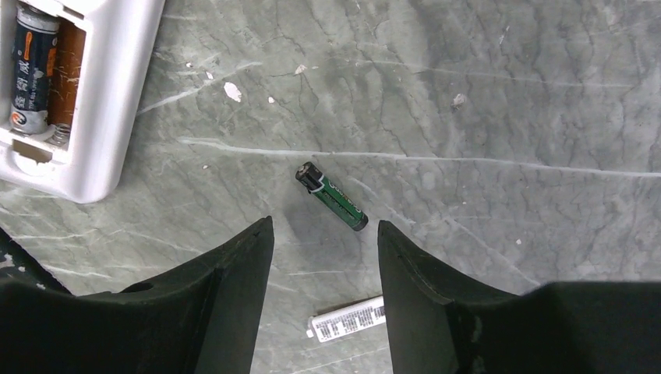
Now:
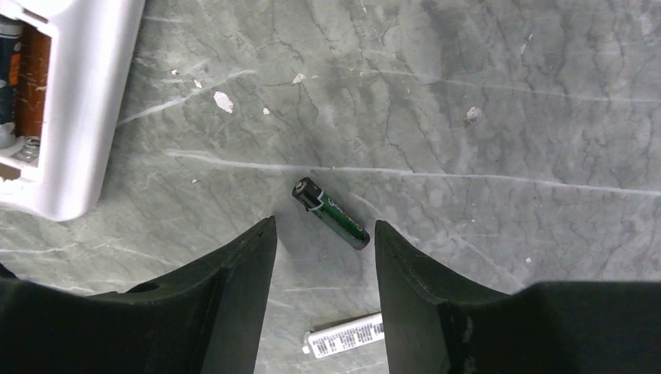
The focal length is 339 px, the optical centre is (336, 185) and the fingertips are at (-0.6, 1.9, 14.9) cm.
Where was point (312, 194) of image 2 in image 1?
[313, 177]
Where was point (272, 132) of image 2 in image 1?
[276, 120]
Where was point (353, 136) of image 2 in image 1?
[350, 122]
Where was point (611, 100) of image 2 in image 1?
[585, 86]
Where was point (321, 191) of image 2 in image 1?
[322, 174]
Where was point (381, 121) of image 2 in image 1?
[376, 107]
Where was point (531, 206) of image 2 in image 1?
[518, 188]
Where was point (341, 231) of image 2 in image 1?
[341, 212]
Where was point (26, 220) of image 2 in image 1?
[50, 206]
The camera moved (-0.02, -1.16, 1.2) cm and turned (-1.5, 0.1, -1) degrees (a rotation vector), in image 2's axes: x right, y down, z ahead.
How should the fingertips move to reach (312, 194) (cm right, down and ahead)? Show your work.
Same point in image 1: (313, 177)
Lens distortion: small
Without the rotation = (313, 177) rotated by (1.5, -0.1, 1) degrees = (313, 168)
Shift in y = 168 - 194 = -26 px
Pixels from centre = 168 - 185 = -17 px
Depth = (focal length * move down - pixels from centre * move ahead) / shift = (339 * (-1.16) - (-17) * 1.2) / (-26) = (-393.24 - (-20.4)) / (-26) = -372.84 / (-26) = 14.3 cm
Right of the camera = (x - centre x) * depth / focal length = (312 - 336) * 14.3 / 339 = -1.0 cm
Down from the camera = (y - centre y) * depth / focal length = (194 - 185) * 14.3 / 339 = 0.4 cm
From the fingertips = (right, down, depth) - fingertips = (-1.0, 0.4, 14.3) - (-0.6, 1.9, 14.9) = (-0.4, -1.5, -0.6) cm
Would the fingertips close on that exact spot? maybe
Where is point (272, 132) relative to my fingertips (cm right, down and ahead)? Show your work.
Same point in image 1: (276, 120)
Lens distortion: small
Without the rotation = (276, 120) rotated by (1.5, -0.1, 1) degrees = (276, 110)
Shift in y = 110 - 132 = -22 px
Pixels from centre = 110 - 185 = -75 px
Depth = (focal length * move down - pixels from centre * move ahead) / shift = (339 * (-1.16) - (-75) * 1.2) / (-22) = (-393.24 - (-90)) / (-22) = -303.24 / (-22) = 13.8 cm
Right of the camera = (x - centre x) * depth / focal length = (272 - 336) * 13.8 / 339 = -2.6 cm
Down from the camera = (y - centre y) * depth / focal length = (132 - 185) * 13.8 / 339 = -2.2 cm
From the fingertips = (right, down, depth) - fingertips = (-2.6, -2.2, 13.8) - (-0.6, 1.9, 14.9) = (-2.0, -4.1, -1.1) cm
Would the fingertips close on that exact spot? no
